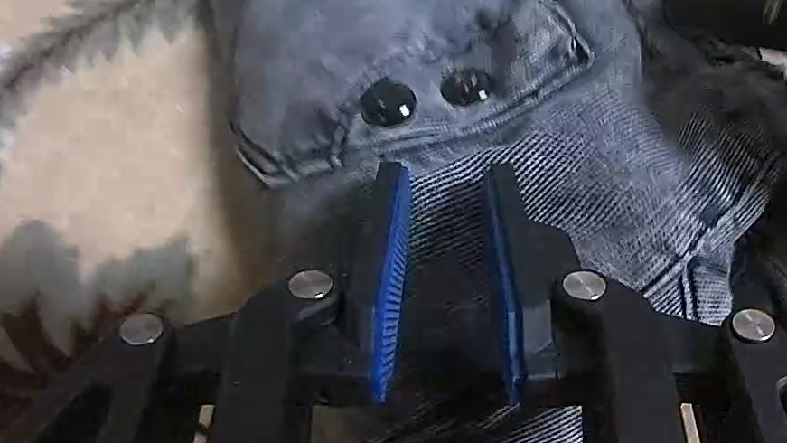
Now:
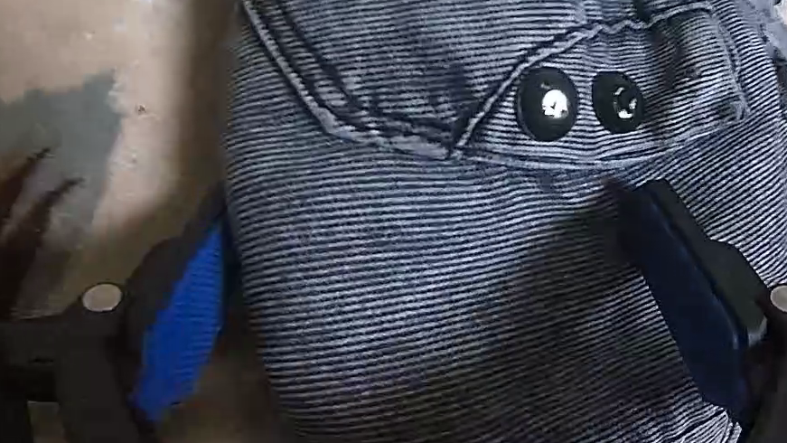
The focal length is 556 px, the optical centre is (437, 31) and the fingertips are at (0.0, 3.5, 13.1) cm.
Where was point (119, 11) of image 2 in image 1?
[183, 192]
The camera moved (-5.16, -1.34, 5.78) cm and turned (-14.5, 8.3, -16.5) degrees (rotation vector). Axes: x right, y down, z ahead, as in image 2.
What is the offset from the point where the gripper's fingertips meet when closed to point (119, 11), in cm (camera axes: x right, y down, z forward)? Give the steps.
Same point in image 1: (183, 192)
Lens distortion: too large to triangulate
Estimated depth ≈ 12.0 cm
Right of the camera ≈ -7.8 cm
Down from the camera ≈ -0.5 cm
From the fingertips = (right, down, depth) − fingertips = (-7.8, -0.5, 12.0) − (0.0, 3.5, 13.1) = (-7.8, -4.0, -1.1) cm
Between the fingers? no
